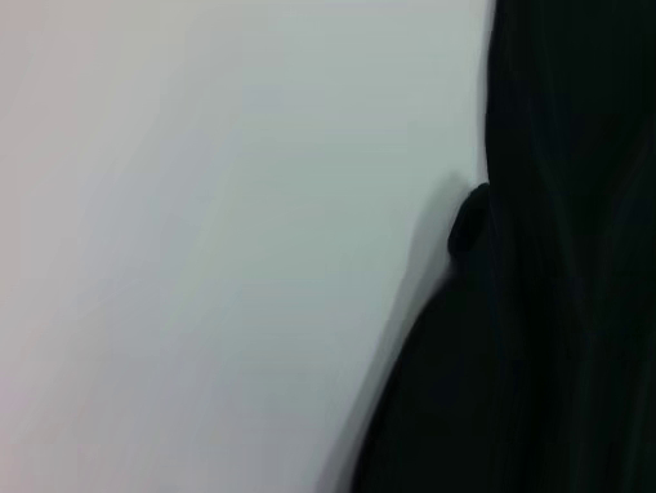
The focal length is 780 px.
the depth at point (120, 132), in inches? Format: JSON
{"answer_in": 7.1}
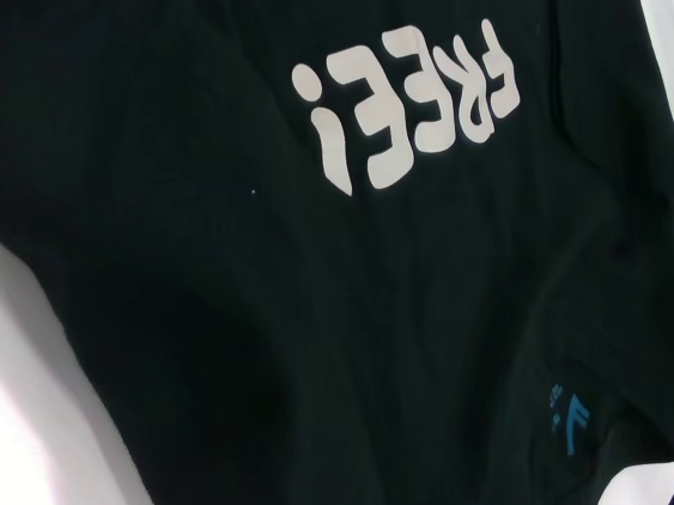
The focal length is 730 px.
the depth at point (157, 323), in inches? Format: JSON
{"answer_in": 6.7}
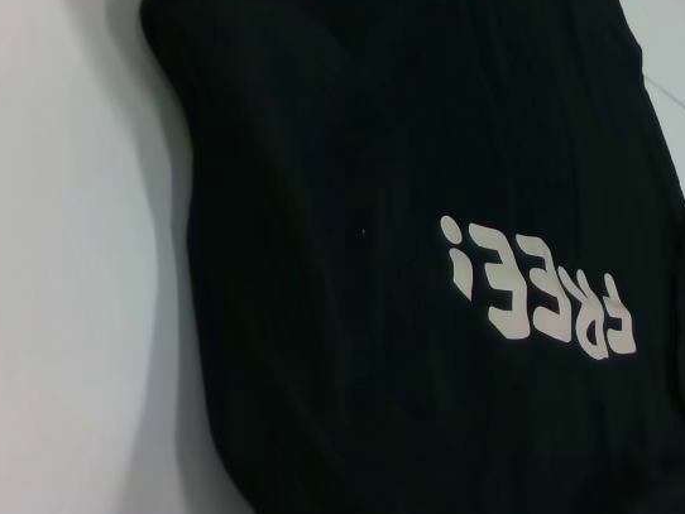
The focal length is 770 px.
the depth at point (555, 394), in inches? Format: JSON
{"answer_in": 13.2}
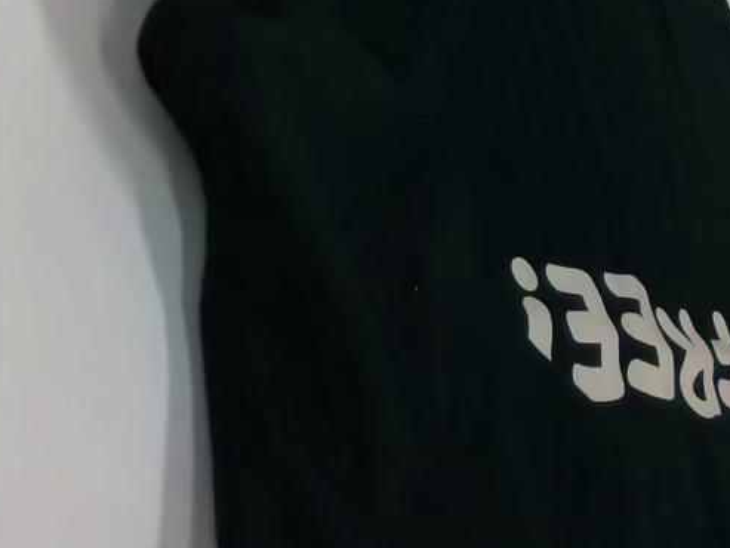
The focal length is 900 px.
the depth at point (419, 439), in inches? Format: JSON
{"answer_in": 9.4}
